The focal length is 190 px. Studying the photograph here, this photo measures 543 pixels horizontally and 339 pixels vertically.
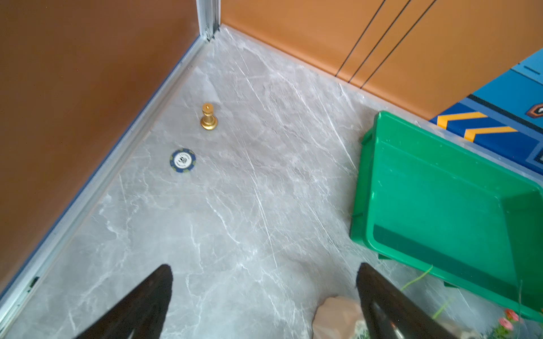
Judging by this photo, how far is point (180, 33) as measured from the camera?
1.324 feet

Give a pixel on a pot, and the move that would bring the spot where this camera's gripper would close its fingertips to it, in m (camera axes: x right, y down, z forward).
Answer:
(338, 317), offset (0.090, 0.125, 0.140)

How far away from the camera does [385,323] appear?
0.080 meters

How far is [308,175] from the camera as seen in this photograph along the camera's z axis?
14.00 inches

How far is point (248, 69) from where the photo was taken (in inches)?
16.49

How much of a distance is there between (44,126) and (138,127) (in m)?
0.128

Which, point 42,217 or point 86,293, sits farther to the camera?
point 42,217

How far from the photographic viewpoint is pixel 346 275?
30.5 cm

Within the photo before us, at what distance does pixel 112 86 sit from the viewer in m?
0.293

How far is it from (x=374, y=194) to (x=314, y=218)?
0.102 metres

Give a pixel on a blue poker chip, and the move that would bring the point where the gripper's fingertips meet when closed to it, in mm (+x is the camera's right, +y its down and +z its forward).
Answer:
(182, 160), offset (-138, -60, 220)

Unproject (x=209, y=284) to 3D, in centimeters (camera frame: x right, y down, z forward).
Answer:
(-7.9, 15.3, 26.3)

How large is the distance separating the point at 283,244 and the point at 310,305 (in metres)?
0.087

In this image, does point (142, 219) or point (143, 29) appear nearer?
point (142, 219)

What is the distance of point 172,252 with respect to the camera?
26.7 cm

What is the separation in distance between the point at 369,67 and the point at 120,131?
0.541 m

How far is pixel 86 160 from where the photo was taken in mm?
292

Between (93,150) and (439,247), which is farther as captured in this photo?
(439,247)

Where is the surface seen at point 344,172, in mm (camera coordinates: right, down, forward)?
(154, 10, 374)
